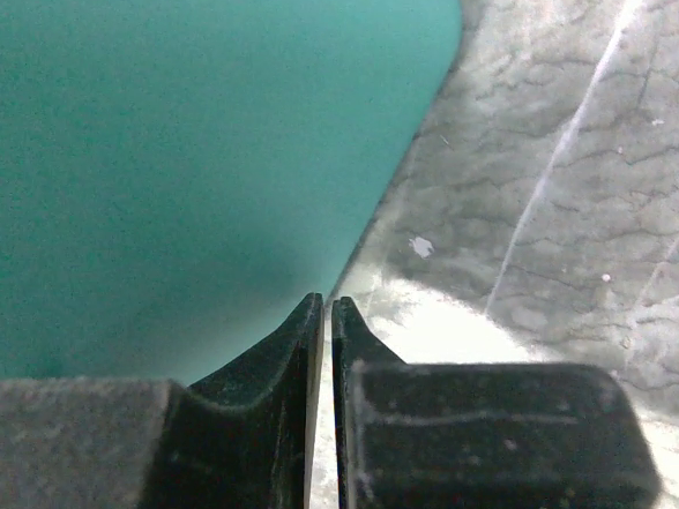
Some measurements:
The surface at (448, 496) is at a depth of 2.9 centimetres.
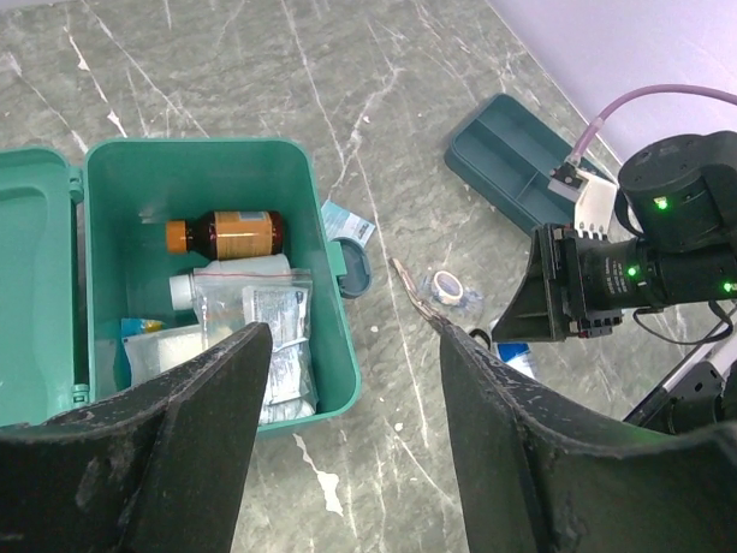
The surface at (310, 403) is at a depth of 34.9 centimetres.
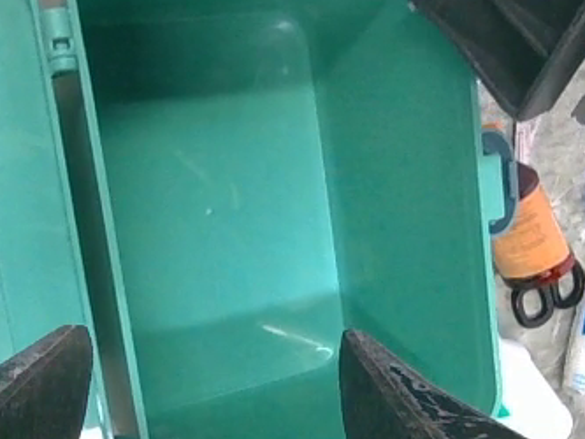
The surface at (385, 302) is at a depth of 35.9 centimetres.
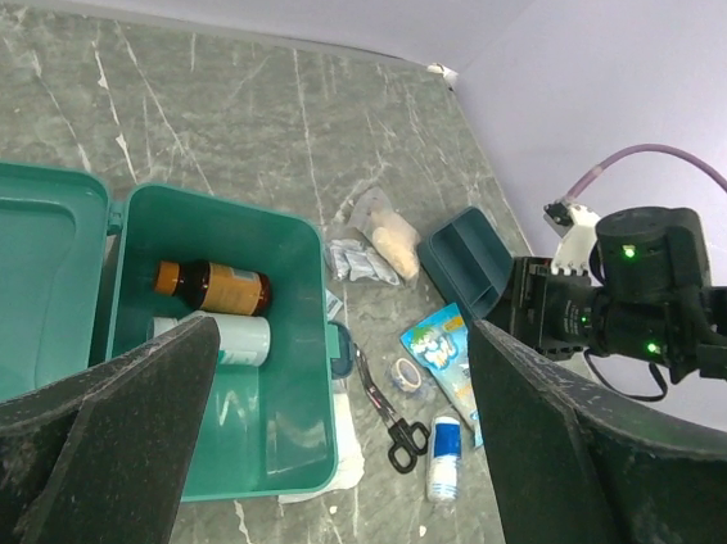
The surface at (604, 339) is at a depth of 42.9 centimetres.
